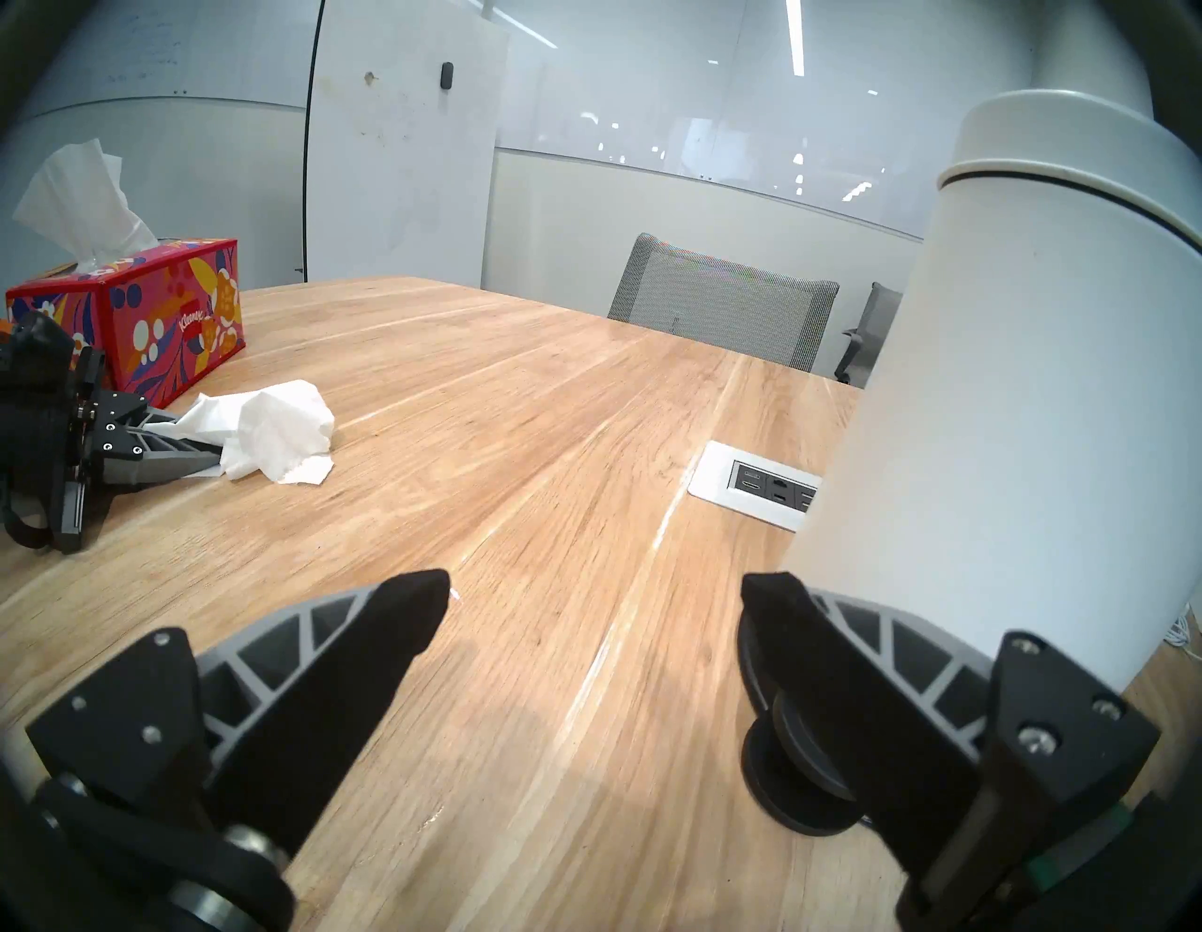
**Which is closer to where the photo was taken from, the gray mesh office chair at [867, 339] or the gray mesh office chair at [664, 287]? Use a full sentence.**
Of the gray mesh office chair at [867, 339] and the gray mesh office chair at [664, 287], the lower depth value goes to the gray mesh office chair at [664, 287].

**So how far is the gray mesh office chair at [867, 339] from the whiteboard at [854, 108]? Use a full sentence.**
A straight line from the gray mesh office chair at [867, 339] to the whiteboard at [854, 108] would be 1125 millimetres long.

